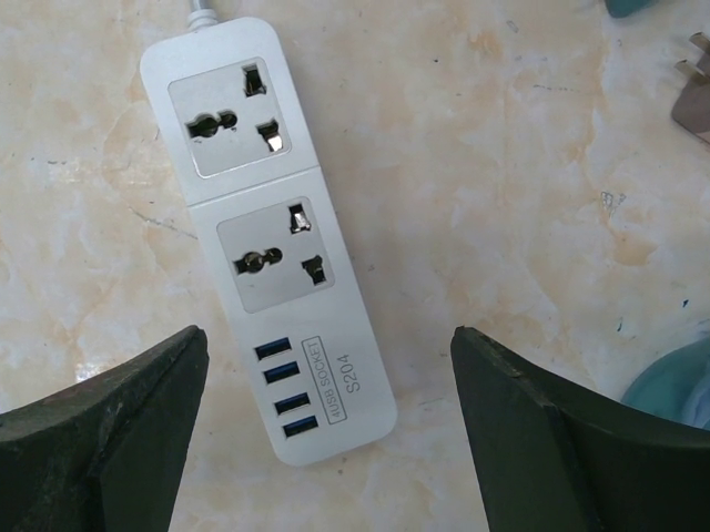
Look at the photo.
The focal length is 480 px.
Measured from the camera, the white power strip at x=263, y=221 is 16.7 cm away.
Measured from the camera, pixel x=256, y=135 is 16.5 cm away.
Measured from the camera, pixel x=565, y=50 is 20.7 cm away.
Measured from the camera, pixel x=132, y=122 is 18.7 cm away.
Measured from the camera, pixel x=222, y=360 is 20.0 cm away.
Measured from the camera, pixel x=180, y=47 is 15.9 cm away.
